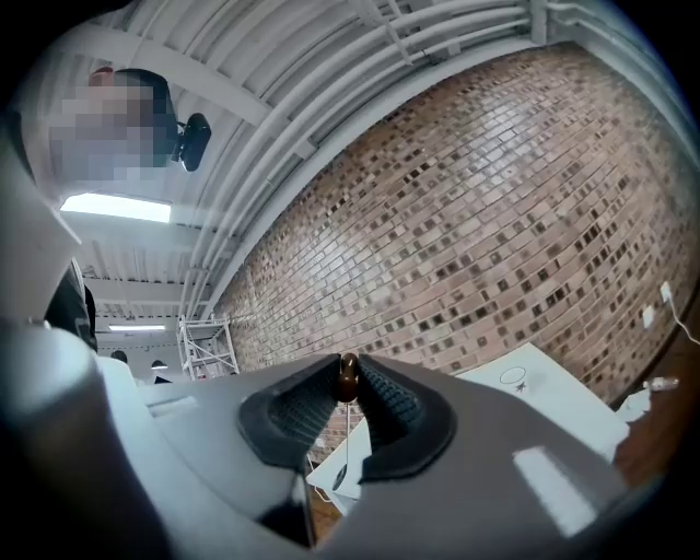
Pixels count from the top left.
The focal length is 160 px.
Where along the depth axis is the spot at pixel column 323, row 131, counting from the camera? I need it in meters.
1.259 m.
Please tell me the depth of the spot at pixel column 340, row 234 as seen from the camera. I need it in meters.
1.043 m.
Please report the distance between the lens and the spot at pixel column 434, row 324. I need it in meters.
0.719 m.
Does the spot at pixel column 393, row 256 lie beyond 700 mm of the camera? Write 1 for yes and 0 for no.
1
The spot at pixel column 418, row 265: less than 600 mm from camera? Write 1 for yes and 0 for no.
0
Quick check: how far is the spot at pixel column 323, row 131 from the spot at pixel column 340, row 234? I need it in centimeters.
113.4 cm.
